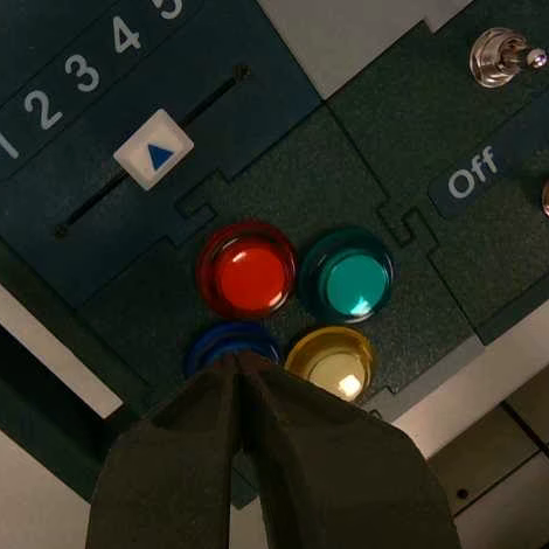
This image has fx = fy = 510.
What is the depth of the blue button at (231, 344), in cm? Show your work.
Real size ≈ 2.8 cm
Edge pixels: (187, 352), (272, 337)
Size in the image = √((272 − 187)² + (352 − 337)²) = 86 px
Distance from the camera = focal length × real size ÷ size in the image = 510 × 2.8 ÷ 86 = 16.6 cm
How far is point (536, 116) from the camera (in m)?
0.159
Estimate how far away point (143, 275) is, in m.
0.156
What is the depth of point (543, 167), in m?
0.164
